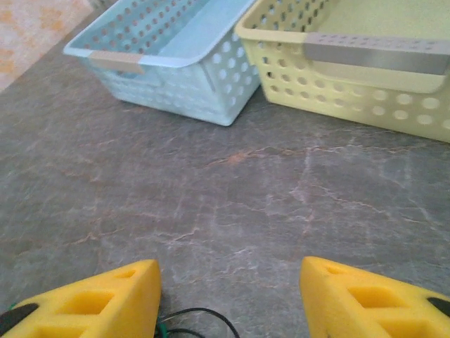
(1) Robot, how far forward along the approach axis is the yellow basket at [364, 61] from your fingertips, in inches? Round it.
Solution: 4 inches
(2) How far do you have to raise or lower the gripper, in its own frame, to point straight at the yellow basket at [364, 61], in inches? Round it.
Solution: up: 2 inches
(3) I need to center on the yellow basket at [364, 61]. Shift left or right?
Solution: right
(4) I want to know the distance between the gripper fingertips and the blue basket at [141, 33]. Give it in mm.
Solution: 366 millimeters
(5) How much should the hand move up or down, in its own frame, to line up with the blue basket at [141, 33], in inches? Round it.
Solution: up: 3 inches
